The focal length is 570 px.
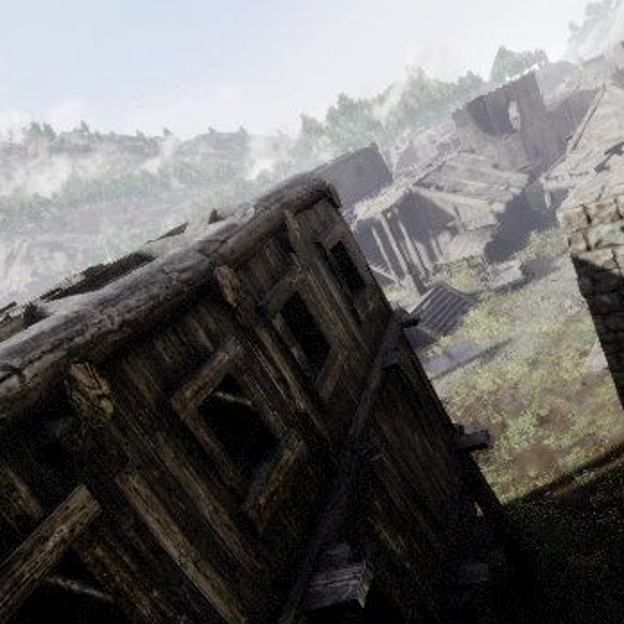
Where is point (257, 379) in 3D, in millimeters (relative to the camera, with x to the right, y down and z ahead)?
(-544, 706, 5924)

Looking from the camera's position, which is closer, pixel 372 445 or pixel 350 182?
pixel 372 445

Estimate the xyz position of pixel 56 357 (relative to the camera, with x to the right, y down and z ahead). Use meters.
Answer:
(-1.64, 0.32, 3.92)

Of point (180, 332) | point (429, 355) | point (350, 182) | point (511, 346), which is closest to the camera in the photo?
point (180, 332)

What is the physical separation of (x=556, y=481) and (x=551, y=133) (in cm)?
4800

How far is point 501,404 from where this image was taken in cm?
1955

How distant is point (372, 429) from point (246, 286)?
8.89 ft

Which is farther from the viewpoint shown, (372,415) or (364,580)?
(372,415)

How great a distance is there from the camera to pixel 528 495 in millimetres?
14689

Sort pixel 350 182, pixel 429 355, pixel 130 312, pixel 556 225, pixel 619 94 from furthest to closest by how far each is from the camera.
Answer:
pixel 350 182
pixel 556 225
pixel 619 94
pixel 429 355
pixel 130 312

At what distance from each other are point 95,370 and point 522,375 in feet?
61.1

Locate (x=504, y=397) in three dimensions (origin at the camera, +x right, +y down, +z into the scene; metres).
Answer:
(6.95, 3.09, 19.84)

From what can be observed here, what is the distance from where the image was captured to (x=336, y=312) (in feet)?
27.1

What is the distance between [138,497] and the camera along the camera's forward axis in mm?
4067

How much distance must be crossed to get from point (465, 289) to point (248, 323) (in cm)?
2763

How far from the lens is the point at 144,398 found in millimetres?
4533

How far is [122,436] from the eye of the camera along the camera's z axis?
13.7 ft

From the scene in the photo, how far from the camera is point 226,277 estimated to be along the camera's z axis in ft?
19.8

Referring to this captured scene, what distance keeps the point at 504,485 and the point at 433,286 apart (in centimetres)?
1567

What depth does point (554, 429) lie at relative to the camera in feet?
56.0

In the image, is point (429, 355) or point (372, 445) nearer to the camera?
point (372, 445)

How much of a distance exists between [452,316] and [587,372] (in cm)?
1023

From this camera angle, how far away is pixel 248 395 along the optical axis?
5.62m
